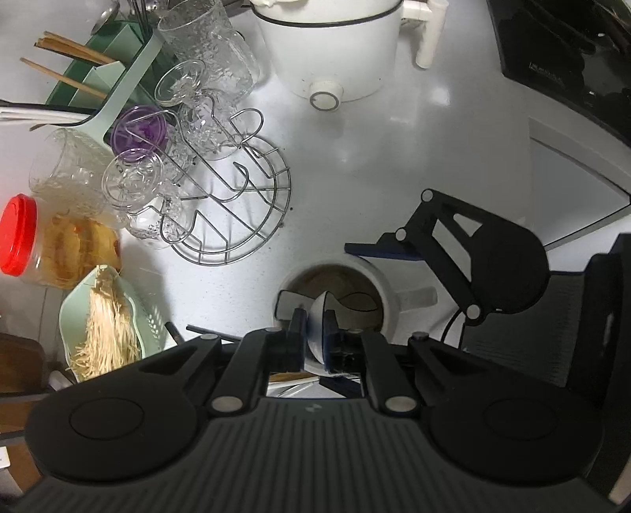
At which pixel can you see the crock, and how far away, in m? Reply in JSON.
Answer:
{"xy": [381, 289], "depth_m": 0.166}

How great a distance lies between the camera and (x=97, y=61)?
0.213 meters

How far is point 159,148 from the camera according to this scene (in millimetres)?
226

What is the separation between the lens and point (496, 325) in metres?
0.118

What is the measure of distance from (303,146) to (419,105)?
15.9 cm

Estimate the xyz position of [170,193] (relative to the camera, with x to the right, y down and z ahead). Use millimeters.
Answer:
(-139, -53, 258)

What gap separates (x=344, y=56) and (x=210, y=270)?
0.271 m

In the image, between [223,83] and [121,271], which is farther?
[121,271]

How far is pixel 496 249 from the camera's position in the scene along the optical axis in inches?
4.81

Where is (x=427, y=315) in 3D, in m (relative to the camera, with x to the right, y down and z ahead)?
(0.111, 0.066, 0.277)

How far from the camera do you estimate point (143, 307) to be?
11.85 inches

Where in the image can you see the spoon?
(318, 328)

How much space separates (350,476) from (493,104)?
0.445 meters

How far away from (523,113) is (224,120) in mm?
402

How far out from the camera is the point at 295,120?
0.347 m

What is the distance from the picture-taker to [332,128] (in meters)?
0.338

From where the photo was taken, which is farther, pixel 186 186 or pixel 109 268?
pixel 186 186

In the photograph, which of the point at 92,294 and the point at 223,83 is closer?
the point at 92,294

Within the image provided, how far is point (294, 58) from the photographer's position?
27.6 cm
